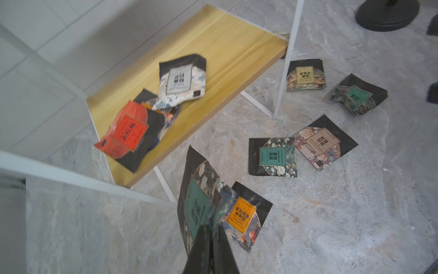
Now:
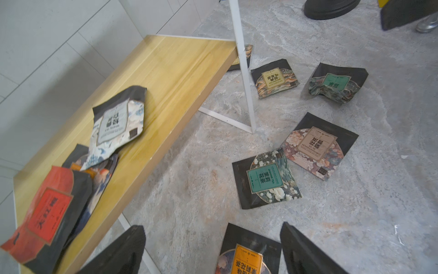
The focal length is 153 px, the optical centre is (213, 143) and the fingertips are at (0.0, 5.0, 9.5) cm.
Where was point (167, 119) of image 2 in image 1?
[220, 90]
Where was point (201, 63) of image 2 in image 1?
[255, 52]
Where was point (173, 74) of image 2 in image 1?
[229, 54]
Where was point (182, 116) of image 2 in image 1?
[233, 91]
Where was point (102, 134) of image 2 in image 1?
[170, 87]
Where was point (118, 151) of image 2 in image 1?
[181, 103]
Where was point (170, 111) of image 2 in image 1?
[223, 85]
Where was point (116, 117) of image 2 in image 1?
[182, 76]
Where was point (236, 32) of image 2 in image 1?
[293, 29]
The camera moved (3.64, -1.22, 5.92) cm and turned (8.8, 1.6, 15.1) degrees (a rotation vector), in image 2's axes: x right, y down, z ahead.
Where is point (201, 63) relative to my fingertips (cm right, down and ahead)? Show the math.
Match in image 1: (255, 52)
Lens distortion: small, but non-square pixels can throw off triangulation
Depth: about 16.4 cm
Right of the camera: about -1.3 cm
Down from the camera: about -8.0 cm
Offset = (right, down, depth) - fingertips = (-1.3, -8.0, 16.4) - (0.0, 5.0, 9.5) = (-1.3, -13.0, 6.9) cm
Between the fingers? no
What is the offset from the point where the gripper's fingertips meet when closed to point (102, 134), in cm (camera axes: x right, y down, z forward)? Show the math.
Match in image 1: (170, 87)
Lens distortion: small
With the camera's turn undone = (170, 87) rotated by (-8.8, -1.6, -15.1) degrees = (157, 125)
Parallax in x = 157 - 102 = 55 px
Pixels from centre = 157 - 213 = -56 px
Depth = (focal length * move right - pixels from centre * move ahead) / parallax = (153 * 3.64 - (-56) * 5.92) / 55 = (556.92 - (-331.52)) / 55 = 888.44 / 55 = 16.2 cm
Right of the camera = (x - centre x) * depth / focal length = (102 - 213) * 16.2 / 153 = -11.8 cm
Down from the camera = (y - centre y) * depth / focal length = (134 - 143) * 16.2 / 153 = -1.0 cm
Offset = (right, down, depth) - fingertips = (-11.8, -1.0, 16.2) - (0.0, 5.0, 9.5) = (-11.8, -6.0, 6.7) cm
Between the fingers? no
